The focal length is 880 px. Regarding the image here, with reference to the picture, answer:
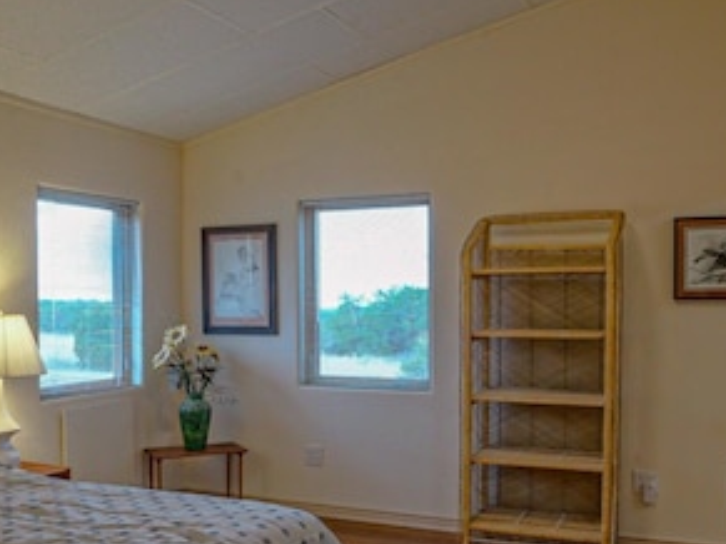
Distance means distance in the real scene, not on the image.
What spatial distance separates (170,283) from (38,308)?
1009 mm

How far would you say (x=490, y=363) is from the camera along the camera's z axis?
4.52 metres

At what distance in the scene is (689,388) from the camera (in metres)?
4.15

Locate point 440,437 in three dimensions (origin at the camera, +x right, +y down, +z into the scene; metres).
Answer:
(0.41, 0.88, 4.61)

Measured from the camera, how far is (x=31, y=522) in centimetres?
259

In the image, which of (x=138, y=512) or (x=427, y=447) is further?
(x=427, y=447)

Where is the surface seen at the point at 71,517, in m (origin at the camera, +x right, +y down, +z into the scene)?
(-0.90, 0.75, 2.64)

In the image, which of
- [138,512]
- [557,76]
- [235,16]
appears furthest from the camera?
[557,76]

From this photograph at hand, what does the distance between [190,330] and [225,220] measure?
2.29 ft

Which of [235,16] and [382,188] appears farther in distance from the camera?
[382,188]

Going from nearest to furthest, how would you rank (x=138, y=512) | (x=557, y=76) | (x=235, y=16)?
(x=138, y=512), (x=235, y=16), (x=557, y=76)

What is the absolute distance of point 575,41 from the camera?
439cm

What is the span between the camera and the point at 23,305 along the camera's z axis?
13.7 ft

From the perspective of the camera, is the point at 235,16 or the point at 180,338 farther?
the point at 180,338

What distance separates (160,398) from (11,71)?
209 cm

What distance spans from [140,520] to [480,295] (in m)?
2.36

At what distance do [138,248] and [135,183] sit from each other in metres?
0.37

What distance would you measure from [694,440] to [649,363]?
0.41 m

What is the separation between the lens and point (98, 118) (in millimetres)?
4609

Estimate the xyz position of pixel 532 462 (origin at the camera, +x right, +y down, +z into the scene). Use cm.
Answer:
(79, 89, 407)

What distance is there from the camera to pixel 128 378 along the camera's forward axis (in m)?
4.94

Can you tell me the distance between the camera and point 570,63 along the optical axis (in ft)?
14.4

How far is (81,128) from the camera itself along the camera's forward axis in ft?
15.0
